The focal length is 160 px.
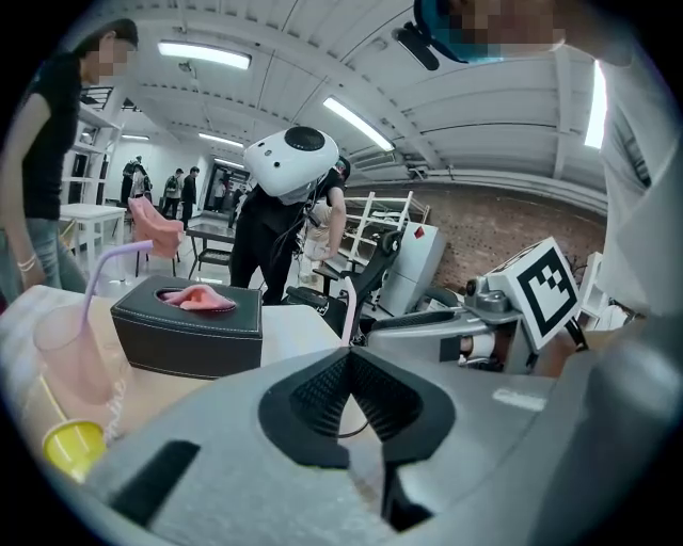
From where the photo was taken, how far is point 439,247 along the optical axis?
2326mm

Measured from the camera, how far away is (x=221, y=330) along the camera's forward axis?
0.148 m

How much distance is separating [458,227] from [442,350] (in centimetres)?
298.0

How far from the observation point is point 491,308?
0.118 meters

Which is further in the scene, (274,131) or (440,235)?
(274,131)

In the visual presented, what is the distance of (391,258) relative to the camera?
37.30 inches

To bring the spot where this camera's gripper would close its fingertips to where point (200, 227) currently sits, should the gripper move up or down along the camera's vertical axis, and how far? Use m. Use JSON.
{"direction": "up", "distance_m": 0.553}

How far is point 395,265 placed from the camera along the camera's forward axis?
2.601 metres

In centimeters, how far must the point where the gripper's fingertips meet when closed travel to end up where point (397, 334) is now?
5.3

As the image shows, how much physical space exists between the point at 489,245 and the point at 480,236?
20.4cm

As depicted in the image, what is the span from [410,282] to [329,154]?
215.4cm

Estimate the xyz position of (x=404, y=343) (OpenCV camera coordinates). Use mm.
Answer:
(54, 68, 138)

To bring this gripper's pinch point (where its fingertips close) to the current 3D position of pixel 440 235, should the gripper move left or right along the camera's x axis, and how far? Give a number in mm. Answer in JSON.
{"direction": "right", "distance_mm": 1390}

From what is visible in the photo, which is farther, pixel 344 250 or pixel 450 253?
pixel 344 250

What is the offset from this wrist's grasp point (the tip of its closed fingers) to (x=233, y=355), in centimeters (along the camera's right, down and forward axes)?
(-14.3, 4.7, 4.6)

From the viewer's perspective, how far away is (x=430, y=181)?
9.155 feet

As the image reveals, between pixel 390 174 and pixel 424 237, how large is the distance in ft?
6.598

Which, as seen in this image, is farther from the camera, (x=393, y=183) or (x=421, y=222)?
(x=393, y=183)

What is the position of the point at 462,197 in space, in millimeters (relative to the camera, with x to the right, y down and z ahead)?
(1991, -1269, 2301)

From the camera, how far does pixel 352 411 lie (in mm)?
207

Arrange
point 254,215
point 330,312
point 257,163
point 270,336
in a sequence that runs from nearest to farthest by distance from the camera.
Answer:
point 270,336, point 257,163, point 254,215, point 330,312

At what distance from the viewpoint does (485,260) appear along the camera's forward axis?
200.9 centimetres

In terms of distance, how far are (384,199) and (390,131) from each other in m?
1.221

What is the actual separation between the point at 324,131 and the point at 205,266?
3.330 meters

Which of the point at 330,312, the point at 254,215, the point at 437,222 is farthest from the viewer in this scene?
the point at 437,222

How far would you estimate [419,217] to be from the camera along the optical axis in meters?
2.909

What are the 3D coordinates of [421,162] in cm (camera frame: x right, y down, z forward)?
(137.2, -202.0, 251.8)
